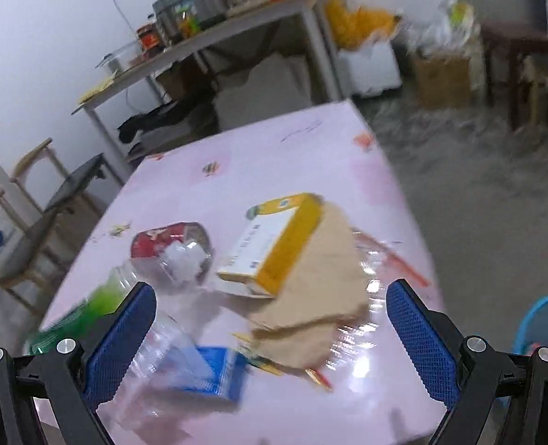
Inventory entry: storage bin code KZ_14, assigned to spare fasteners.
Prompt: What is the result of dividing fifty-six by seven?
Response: Fifty-six divided by seven equals eight.

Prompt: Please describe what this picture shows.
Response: The picture shows two dark blue gripper jaws in front of a floral-patterned surface holding several colourful objects, with chairs and other household items in the background.

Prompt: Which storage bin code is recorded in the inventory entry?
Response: Bin code KZ_14

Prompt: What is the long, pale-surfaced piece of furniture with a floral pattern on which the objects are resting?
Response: It is a table.

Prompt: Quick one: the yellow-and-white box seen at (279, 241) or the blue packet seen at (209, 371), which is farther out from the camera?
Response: yellow-and-white box

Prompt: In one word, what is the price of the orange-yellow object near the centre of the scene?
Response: Unknown

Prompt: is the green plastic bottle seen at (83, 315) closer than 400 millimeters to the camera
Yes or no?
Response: yes

